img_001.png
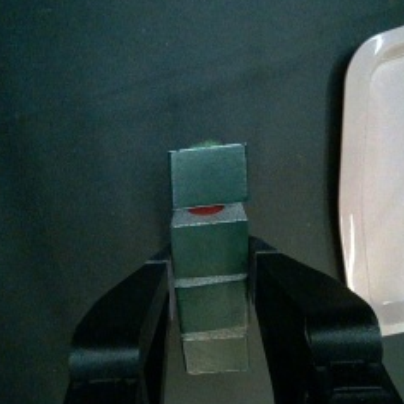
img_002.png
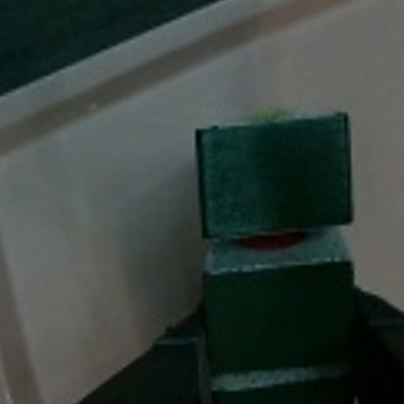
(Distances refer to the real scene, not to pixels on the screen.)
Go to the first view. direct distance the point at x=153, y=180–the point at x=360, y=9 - 14.1 cm
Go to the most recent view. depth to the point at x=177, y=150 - 17.7 cm
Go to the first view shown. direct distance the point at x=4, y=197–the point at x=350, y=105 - 22.1 cm
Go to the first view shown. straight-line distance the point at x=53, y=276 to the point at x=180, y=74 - 13.5 cm
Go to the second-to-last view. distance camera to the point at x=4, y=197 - 17.4 cm
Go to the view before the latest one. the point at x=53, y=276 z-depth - 18.6 cm
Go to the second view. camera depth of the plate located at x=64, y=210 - 17.1 cm
